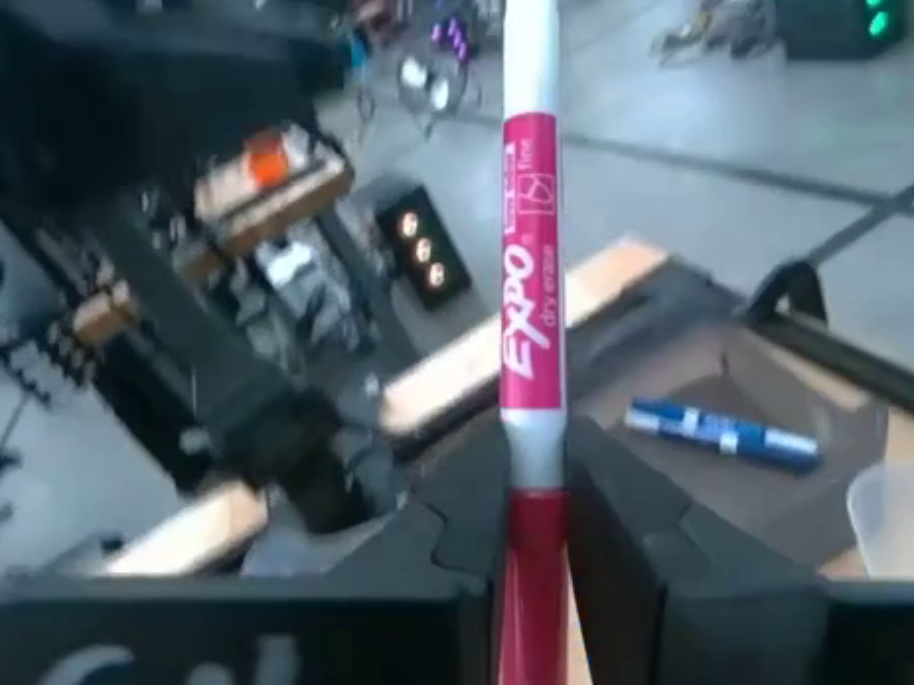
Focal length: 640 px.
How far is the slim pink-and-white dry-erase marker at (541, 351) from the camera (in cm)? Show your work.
Real size ≈ 1.0 cm
Edge pixels: (502, 351), (565, 351)
Size in the image = 565 − 502 = 63 px
Distance from the camera = focal length × real size ÷ size in the image = 640 × 1.0 ÷ 63 = 10.2 cm
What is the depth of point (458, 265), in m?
2.78
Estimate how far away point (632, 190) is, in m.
2.91
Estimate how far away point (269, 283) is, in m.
2.77
